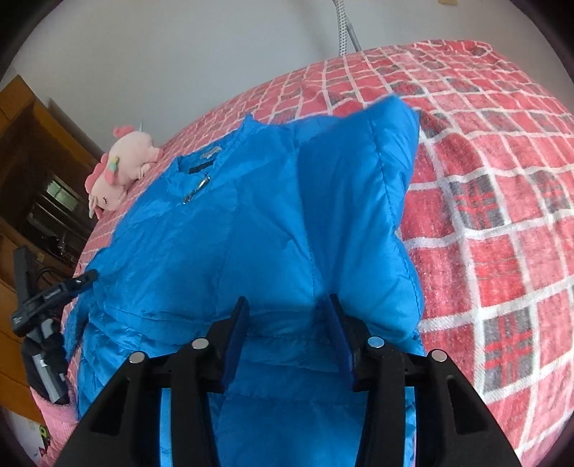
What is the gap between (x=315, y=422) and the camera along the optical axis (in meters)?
0.079

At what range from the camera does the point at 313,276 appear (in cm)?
11.7

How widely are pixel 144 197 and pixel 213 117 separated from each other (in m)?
0.303

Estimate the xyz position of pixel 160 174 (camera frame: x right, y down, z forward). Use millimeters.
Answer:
(-302, -167, 443)

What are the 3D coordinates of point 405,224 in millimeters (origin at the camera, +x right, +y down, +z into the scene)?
(79, -13, 132)

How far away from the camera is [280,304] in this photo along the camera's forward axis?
0.118m

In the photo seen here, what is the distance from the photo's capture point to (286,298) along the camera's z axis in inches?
4.62

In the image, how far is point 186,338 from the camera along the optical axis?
0.127 metres

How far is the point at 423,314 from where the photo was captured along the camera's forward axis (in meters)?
0.101

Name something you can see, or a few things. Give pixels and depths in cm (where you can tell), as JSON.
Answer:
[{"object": "jacket", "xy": [251, 230], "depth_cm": 14.9}, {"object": "wooden cabinet", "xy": [32, 151]}]

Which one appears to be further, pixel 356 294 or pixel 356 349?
pixel 356 294

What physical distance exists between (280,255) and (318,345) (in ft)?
0.182

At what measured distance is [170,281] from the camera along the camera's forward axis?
0.515 ft

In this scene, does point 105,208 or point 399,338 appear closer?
point 399,338

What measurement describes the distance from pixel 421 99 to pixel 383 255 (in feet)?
0.760

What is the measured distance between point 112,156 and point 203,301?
0.646 m

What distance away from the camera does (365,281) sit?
9.2cm

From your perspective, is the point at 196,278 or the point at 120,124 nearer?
the point at 196,278
